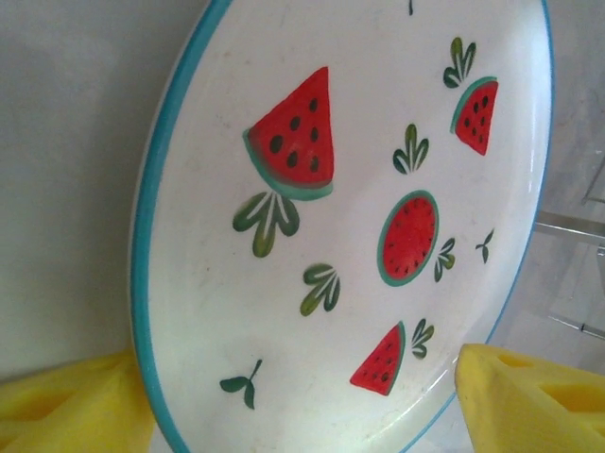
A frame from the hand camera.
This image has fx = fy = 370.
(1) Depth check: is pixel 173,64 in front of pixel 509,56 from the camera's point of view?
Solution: yes
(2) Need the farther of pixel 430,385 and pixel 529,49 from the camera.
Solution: pixel 430,385
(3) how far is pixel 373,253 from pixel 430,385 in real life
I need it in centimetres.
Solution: 10.4 centimetres
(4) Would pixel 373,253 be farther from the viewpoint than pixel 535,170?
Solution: no
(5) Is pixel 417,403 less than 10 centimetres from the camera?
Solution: no
